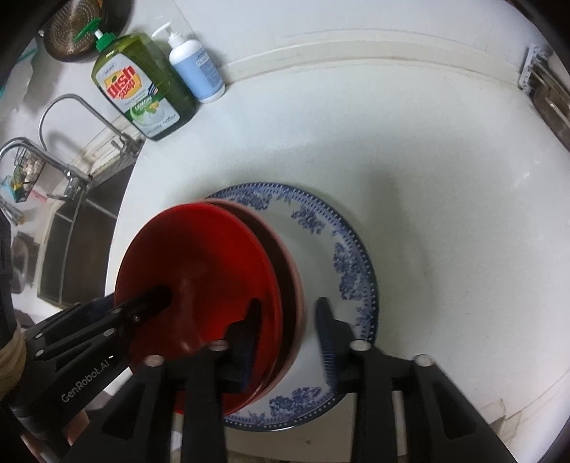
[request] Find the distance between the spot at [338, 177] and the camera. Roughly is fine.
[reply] 20 cm.
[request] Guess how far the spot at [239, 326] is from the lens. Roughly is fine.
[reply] 9 cm.
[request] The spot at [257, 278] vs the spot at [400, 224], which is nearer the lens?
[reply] The spot at [257, 278].
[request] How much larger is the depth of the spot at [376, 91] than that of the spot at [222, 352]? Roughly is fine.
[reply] 16 cm.
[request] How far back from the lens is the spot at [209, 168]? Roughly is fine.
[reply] 25 cm.
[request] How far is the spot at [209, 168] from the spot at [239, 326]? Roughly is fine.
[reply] 22 cm.
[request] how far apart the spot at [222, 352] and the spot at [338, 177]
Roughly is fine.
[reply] 18 cm.
